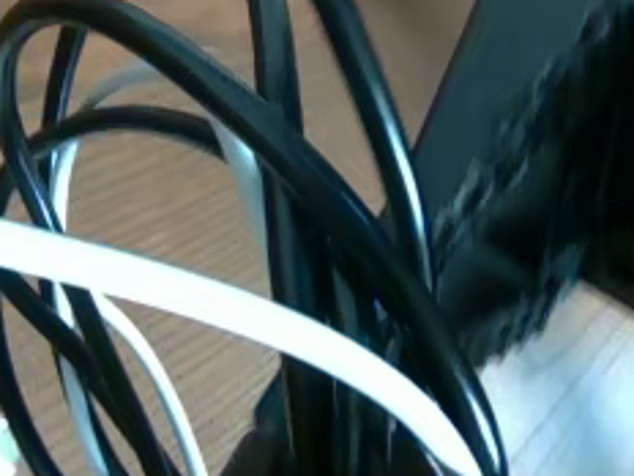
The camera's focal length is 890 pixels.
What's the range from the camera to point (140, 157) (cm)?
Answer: 28.9 cm
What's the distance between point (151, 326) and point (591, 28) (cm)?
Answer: 20.1 cm
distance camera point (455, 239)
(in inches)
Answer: 4.5 in
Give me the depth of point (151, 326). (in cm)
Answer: 28.5 cm
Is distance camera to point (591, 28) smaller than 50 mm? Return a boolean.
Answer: False
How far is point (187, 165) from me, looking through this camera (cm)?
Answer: 30.7 cm
